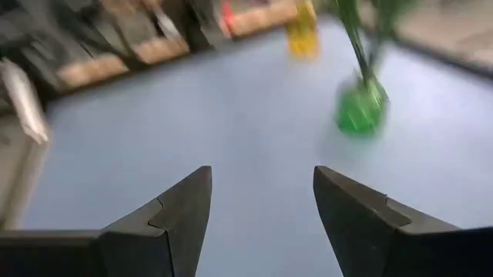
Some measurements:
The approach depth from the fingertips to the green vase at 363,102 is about 22.1 centimeters.
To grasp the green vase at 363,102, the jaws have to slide right.
